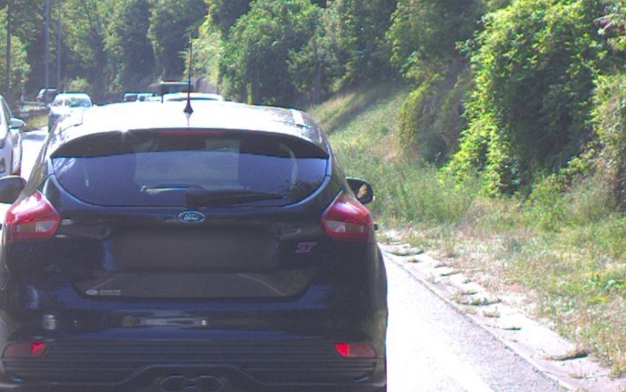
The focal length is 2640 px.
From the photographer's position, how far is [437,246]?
2612cm

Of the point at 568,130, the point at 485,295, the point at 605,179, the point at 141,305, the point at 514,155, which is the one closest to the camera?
the point at 141,305

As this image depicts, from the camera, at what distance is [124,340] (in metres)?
10.9

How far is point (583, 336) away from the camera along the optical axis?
16.1 meters

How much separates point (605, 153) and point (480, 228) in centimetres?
238

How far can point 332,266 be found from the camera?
1118cm

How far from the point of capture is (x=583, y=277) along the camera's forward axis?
2145 centimetres

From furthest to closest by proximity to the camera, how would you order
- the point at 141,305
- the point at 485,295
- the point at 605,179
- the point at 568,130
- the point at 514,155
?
the point at 514,155 > the point at 568,130 > the point at 605,179 > the point at 485,295 > the point at 141,305

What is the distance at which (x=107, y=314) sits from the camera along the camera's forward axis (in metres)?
11.0

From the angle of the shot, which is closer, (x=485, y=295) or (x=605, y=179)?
(x=485, y=295)

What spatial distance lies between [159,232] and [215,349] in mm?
548

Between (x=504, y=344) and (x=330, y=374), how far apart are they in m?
5.13

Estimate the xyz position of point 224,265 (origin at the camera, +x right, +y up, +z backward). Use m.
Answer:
(-0.38, -0.29, -11.12)

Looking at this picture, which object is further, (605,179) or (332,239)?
(605,179)

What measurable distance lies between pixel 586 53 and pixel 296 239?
20822 mm

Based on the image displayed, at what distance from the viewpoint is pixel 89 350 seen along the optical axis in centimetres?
1103

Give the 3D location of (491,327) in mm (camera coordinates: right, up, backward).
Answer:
(1164, -849, -17245)

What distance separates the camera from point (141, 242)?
1111 cm

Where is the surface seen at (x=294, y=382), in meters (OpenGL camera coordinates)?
(-0.08, -0.77, -10.99)

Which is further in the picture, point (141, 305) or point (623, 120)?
point (623, 120)

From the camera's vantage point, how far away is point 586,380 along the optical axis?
14486 mm

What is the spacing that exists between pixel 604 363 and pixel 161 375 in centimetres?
465

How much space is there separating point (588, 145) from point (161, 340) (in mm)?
20278
